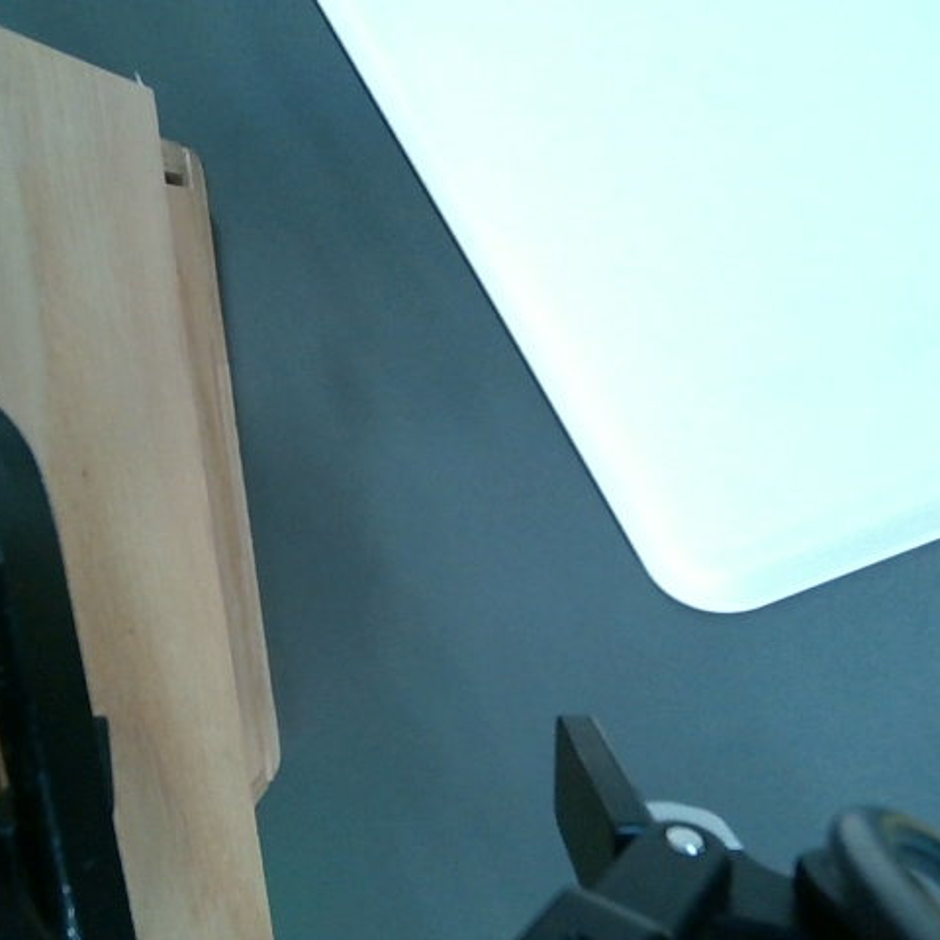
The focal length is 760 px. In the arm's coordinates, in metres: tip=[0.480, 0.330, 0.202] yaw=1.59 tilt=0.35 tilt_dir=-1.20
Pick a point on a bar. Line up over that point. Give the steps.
Bar: at (14, 586)
Where the gripper would land: (503, 473)
Error right in the image ≈ -0.021 m
Error up in the image ≈ 0.050 m (as if seen from straight overhead; perspective puts the point's pixel below the landing spot)
Image right, in the arm's axes = (cos(yaw), sin(yaw)) = (cos(1.59), sin(1.59)) = (-0.019, 1.000)
Image up, in the arm's axes = (-sin(yaw), cos(yaw)) = (-1.000, -0.019)
Move = error right * image right + error up * image up = -0.021 * (-0.019, 1.000) + 0.050 * (-1.000, -0.019) = (-0.050, -0.022) m
New position = tip + move = (0.480, 0.330) + (-0.050, -0.022) = (0.430, 0.308) m
Distance to move = sqrt((-0.050)^2 + (-0.022)^2) = 0.055 m
Already lined up (within 0.02 m)? 0.055 >= 0.02, so no
